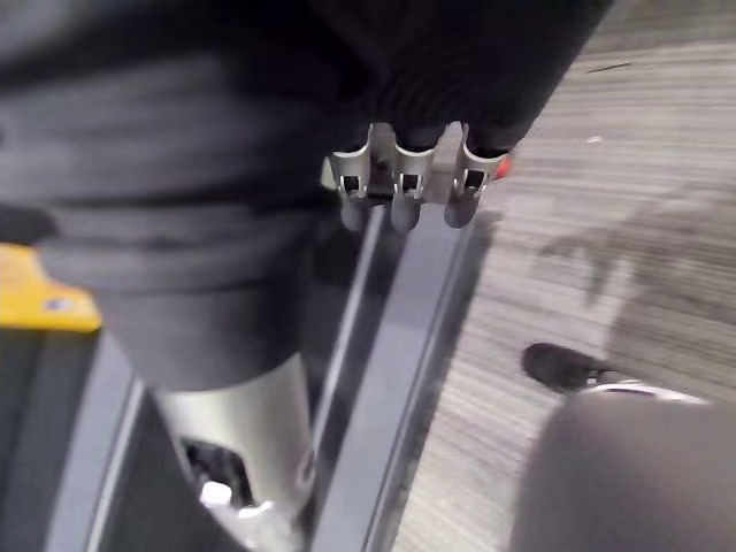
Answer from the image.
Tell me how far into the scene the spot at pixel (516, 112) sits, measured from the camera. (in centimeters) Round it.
About 8 cm
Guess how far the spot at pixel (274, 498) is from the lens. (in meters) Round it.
About 0.11 m
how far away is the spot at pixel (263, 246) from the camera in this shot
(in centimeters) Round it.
About 7 cm
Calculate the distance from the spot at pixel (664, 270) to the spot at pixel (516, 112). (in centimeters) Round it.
About 57 cm
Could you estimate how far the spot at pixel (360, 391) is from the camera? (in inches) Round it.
About 25 in
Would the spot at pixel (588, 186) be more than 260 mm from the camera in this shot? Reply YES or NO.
YES
